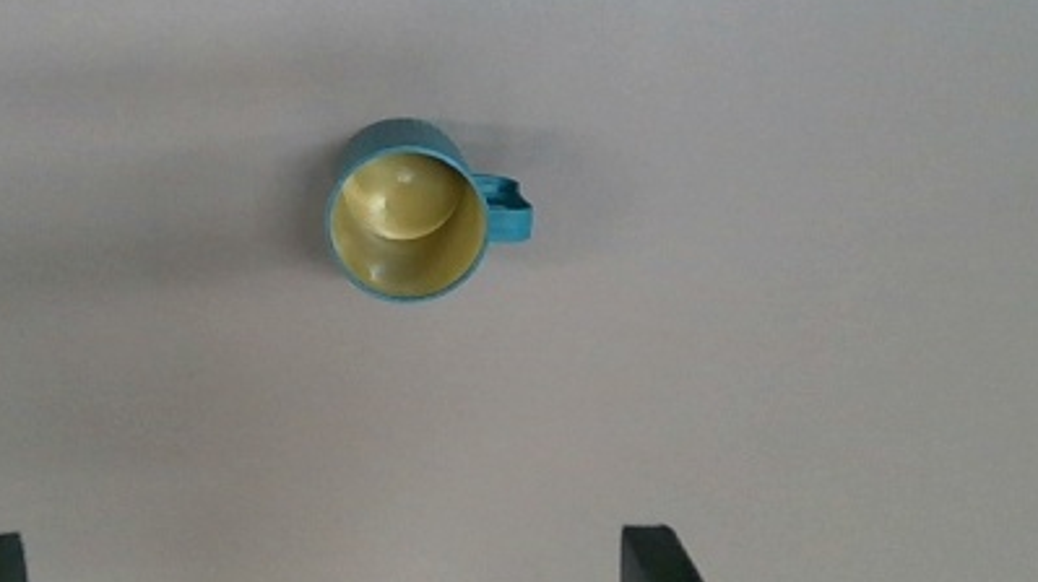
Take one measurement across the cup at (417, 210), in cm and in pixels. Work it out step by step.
Real size ≈ 10.1 cm
Edge pixels: (365, 130), (464, 280)
Size in pixels = √((464 − 365)² + (280 − 130)²) = 180 px
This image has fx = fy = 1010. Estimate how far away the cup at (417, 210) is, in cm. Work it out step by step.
Distance = focal length × real size / size in pixels = 1010 × 10.1 / 180 = 56.7 cm
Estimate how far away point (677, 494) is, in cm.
64.1
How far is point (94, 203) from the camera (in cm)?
59.2
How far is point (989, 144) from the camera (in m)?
0.584
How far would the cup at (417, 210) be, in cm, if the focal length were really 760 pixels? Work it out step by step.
Distance = focal length × real size / size in pixels = 760 × 10.1 / 180 = 42.6 cm
